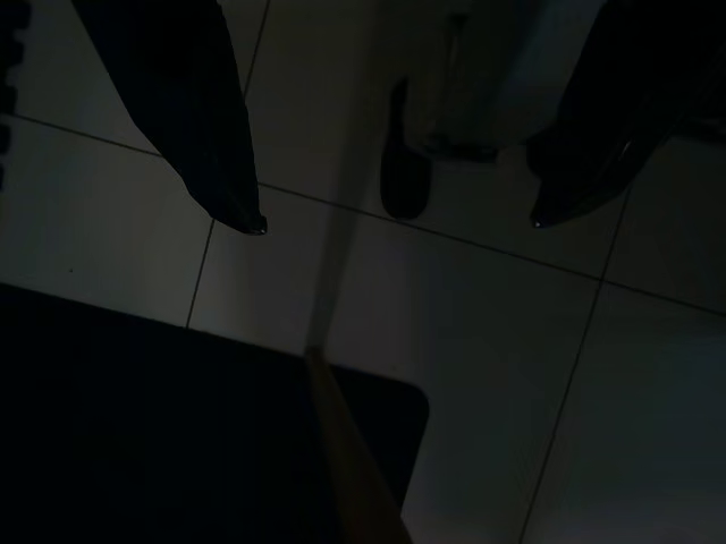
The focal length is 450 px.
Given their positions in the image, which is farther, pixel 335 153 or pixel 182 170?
pixel 335 153

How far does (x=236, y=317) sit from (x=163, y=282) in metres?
0.12

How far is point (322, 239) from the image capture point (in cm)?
64.2

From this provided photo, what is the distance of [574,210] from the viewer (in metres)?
0.10

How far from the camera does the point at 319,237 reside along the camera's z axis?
64.1 cm

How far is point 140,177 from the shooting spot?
2.056 ft

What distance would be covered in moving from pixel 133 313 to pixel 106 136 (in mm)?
252

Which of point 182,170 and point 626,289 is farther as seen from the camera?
point 626,289

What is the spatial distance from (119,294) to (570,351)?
2.219 ft

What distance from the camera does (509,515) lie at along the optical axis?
28.08 inches

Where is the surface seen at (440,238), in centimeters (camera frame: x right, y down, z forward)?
(11.1, -5.8, 64.4)

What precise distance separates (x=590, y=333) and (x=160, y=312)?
25.26 inches

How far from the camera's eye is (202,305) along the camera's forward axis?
0.66 m

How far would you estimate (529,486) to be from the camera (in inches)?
27.86

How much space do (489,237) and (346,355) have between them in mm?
270

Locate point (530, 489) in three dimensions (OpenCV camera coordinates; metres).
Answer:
(0.265, 0.334, 0.708)

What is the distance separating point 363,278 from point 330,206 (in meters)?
0.11

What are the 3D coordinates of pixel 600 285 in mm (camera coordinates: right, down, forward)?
(354, 9, 667)

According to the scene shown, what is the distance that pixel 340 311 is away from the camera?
0.66 m

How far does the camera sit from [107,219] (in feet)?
2.08

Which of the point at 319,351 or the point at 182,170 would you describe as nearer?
the point at 182,170
